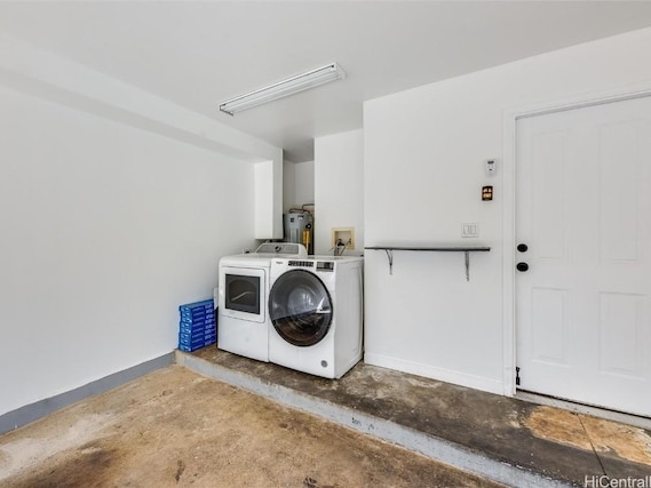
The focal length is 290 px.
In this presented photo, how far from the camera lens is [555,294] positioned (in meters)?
2.17

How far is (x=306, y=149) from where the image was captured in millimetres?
4080

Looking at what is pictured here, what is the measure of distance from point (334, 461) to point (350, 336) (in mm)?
1006

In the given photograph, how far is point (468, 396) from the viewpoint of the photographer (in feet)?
7.19

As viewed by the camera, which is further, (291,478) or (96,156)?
(96,156)

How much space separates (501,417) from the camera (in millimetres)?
1936

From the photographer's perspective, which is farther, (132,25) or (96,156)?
(96,156)

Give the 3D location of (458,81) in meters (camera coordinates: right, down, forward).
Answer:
(1.06, -1.31, 2.36)

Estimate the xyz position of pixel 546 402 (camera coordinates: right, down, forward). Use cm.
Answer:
(157, 113, 212)

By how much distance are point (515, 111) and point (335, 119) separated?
1622 millimetres

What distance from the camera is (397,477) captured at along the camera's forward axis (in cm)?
158

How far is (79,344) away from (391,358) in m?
2.62

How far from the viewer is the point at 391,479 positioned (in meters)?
1.56

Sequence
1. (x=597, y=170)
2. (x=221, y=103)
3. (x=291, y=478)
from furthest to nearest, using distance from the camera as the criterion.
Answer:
1. (x=221, y=103)
2. (x=597, y=170)
3. (x=291, y=478)

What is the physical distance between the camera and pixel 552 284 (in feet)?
7.18

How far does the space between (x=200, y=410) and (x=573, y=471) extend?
2.29 meters

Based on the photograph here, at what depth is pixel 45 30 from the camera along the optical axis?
168 centimetres

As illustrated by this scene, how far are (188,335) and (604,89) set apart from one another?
390 centimetres

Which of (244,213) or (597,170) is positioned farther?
(244,213)

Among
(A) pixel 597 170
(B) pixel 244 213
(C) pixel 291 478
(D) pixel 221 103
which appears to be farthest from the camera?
(B) pixel 244 213

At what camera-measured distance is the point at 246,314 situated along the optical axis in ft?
9.03

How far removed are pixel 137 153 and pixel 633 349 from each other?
4142 millimetres

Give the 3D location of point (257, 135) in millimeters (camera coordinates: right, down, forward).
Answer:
(-856, -1358, 3532)
